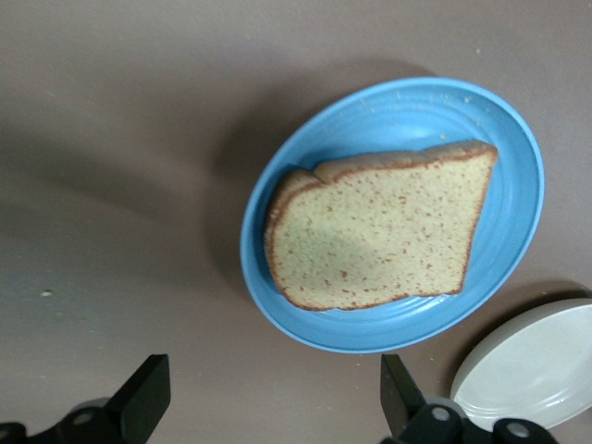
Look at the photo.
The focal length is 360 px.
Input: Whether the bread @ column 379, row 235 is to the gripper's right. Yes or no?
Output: Yes
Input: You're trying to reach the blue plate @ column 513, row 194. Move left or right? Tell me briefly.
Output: Right, that's it.
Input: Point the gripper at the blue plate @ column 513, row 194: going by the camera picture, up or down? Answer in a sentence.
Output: I'd say up.
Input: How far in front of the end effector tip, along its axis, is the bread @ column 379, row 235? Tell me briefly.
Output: Around 0.066m forward.
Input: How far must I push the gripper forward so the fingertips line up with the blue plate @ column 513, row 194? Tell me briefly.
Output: 0.083m along the approach axis.
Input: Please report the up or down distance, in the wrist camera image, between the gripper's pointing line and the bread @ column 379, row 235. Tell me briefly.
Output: 0.051m up in the tool frame.
